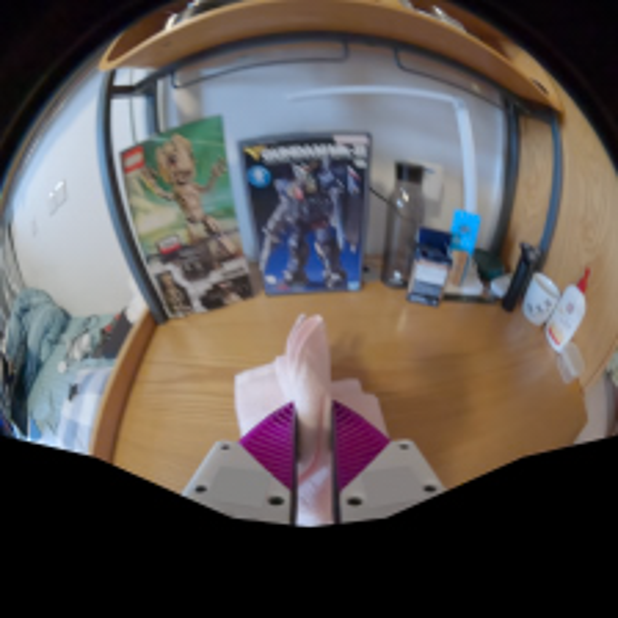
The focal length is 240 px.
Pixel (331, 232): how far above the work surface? 13.7 centimeters
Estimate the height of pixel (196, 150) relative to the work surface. 31.0 centimeters
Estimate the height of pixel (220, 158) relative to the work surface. 28.5 centimeters
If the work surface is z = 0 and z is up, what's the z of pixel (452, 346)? 0.0 centimeters
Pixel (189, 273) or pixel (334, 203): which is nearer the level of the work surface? pixel (189, 273)
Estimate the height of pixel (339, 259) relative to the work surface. 8.2 centimeters
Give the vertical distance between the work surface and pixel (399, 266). 5.4 centimeters
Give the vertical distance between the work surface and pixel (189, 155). 30.5 centimeters
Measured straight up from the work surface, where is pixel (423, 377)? 0.0 centimeters
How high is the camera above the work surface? 30.8 centimeters
